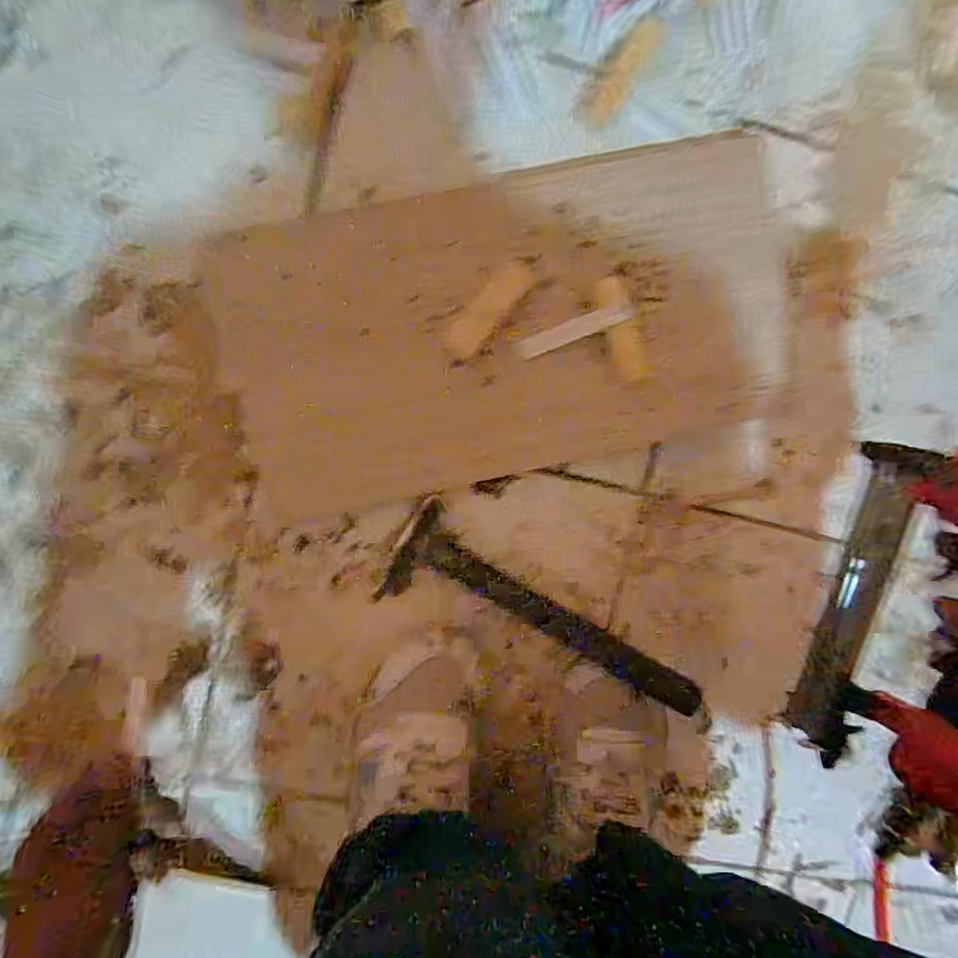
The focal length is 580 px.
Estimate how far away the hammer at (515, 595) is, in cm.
44.9
